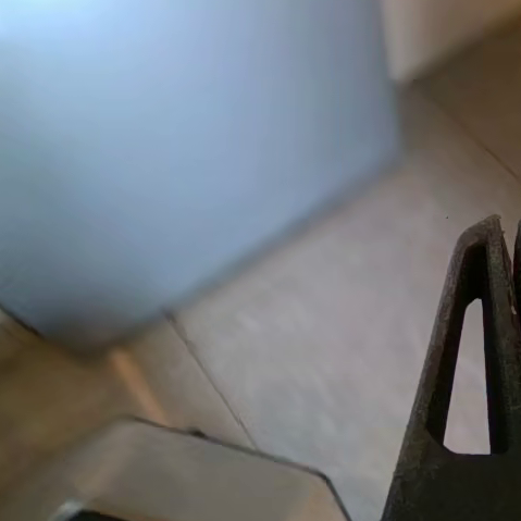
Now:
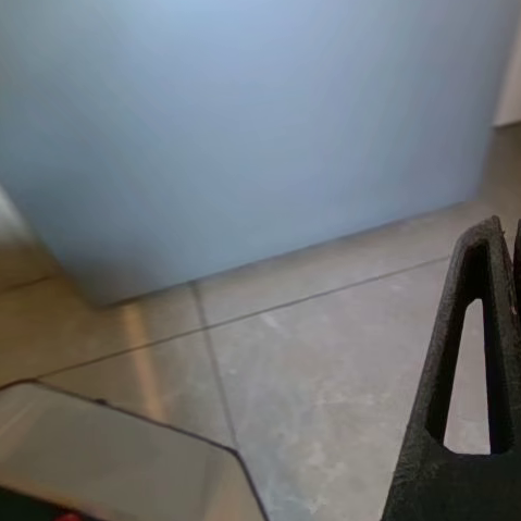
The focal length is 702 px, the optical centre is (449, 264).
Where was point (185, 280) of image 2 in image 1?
[156, 308]
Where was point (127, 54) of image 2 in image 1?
[26, 109]
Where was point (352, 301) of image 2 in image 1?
[318, 281]
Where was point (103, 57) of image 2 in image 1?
[5, 117]
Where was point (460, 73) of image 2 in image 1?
[340, 37]
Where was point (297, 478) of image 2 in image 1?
[317, 451]
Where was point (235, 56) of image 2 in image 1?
[126, 81]
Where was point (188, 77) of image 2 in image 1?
[90, 114]
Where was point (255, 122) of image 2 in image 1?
[167, 139]
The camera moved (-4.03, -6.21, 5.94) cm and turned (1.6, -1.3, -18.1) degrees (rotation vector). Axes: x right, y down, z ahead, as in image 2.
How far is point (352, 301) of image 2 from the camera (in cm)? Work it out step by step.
Match in image 1: (318, 281)
Lens distortion: small
Corrected for the turn = (318, 281) rotated by (-1.6, 1.3, 18.1) degrees = (332, 261)
Shift in y = 261 − 301 = -40 px
Pixels from centre = 261 − 264 = -3 px
Depth = (focal length × move down − pixels from centre × move ahead) / shift = (702 × (-6.21) − (-3) × 5.94) / (-40) = (-4359.42 − (-17.82)) / (-40) = -4341.6 / (-40) = 108.5 cm
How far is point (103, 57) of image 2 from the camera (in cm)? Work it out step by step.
Match in image 1: (5, 117)
Lens distortion: small
Corrected for the turn = (5, 117) rotated by (-1.6, 1.3, 18.1) degrees = (93, 14)
Shift in y = 14 − 57 = -43 px
Pixels from centre = 14 − 264 = -250 px
Depth = (focal length × move down − pixels from centre × move ahead) / shift = (702 × (-6.21) − (-250) × 5.94) / (-43) = (-4359.42 − (-1485)) / (-43) = -2874.42 / (-43) = 66.8 cm
